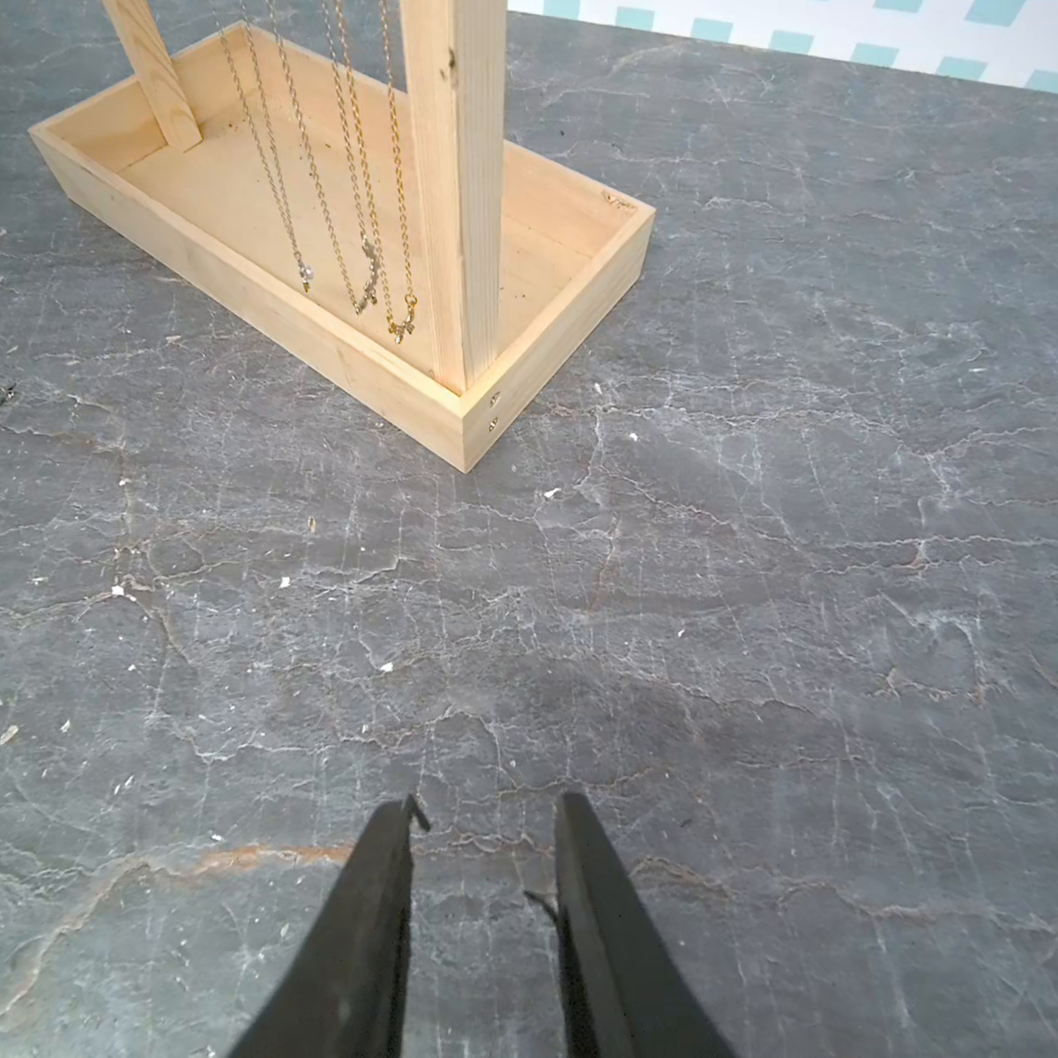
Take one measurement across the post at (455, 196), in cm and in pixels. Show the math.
Real size ≈ 2.7 cm
Edges: (417, 196), (501, 196)
Size in the image = 501 - 417 = 84 px
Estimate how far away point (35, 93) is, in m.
0.415
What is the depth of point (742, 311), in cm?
31.2
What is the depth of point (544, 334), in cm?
25.6
